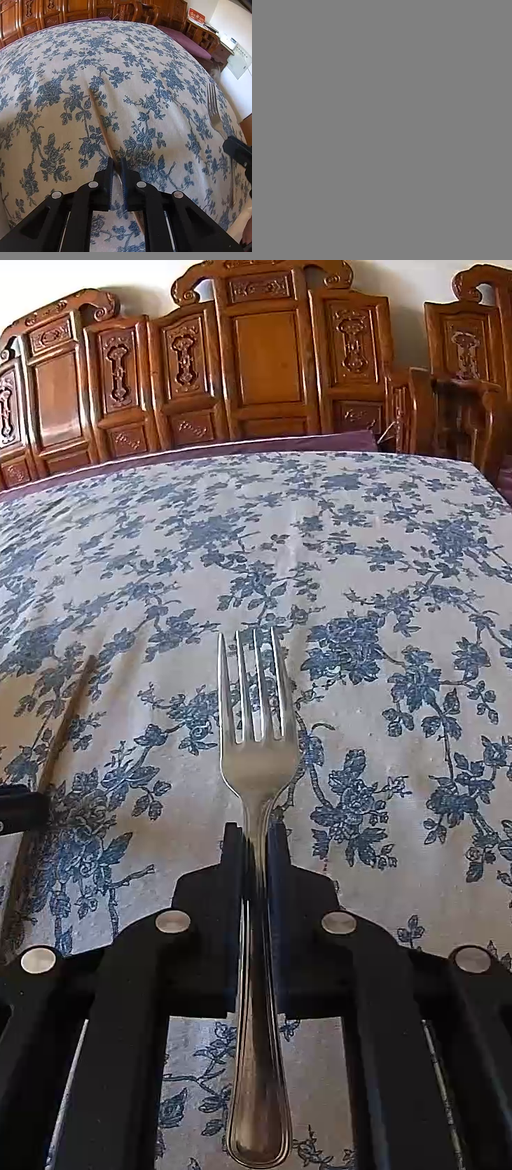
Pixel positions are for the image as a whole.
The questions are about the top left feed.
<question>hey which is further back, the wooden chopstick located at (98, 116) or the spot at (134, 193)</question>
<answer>The wooden chopstick located at (98, 116), I'd say.</answer>
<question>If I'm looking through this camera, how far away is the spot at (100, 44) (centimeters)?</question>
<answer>Roughly 24.7 centimeters.</answer>
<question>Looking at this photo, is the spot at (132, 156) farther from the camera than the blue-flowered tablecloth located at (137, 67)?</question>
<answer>No</answer>
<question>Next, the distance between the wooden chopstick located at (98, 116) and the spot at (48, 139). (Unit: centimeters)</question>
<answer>About 7.1 centimeters.</answer>
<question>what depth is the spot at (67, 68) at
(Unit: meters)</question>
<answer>The depth is 0.187 meters.</answer>
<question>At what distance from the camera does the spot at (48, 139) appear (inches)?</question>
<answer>I'd estimate 4.9 inches.</answer>
